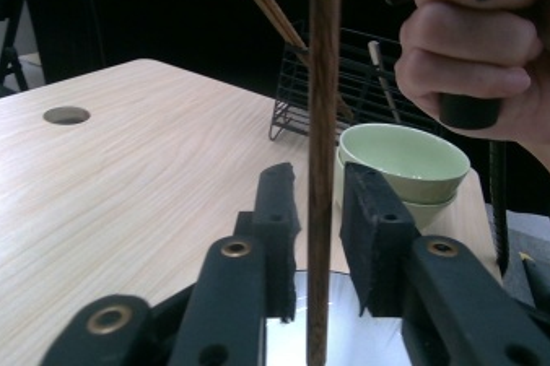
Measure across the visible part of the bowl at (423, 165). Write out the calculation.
Physical size ≈ 11.8 cm
Opposite edges: (343, 130), (457, 187)
Size in the image = √((457 − 343)² + (187 − 130)²) = 127 px
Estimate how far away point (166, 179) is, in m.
0.36
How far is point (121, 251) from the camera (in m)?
0.28
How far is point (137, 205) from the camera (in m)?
0.32
